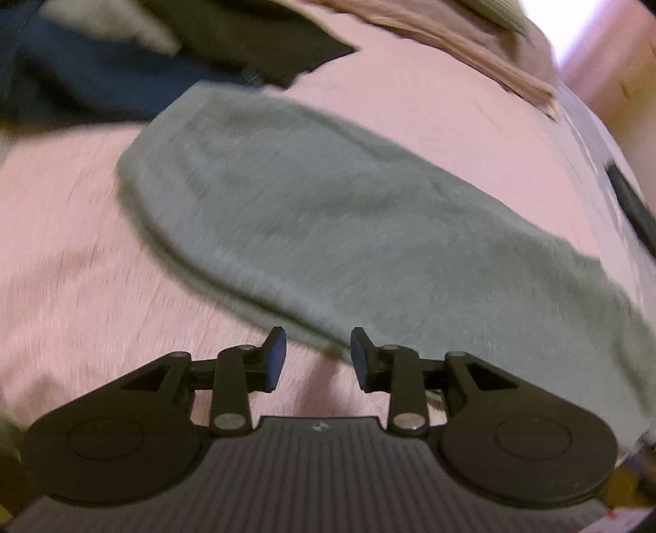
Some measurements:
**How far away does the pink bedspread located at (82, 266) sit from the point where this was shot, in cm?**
About 16.5 centimetres

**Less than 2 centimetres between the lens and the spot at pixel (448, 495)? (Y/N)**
N

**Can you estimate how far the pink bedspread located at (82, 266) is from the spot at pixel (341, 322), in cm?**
About 18.4 centimetres

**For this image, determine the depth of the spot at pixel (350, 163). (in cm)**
About 24.9 centimetres

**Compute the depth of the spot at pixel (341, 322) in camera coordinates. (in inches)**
About 7.2 inches

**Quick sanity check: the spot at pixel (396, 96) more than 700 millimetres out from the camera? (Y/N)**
N

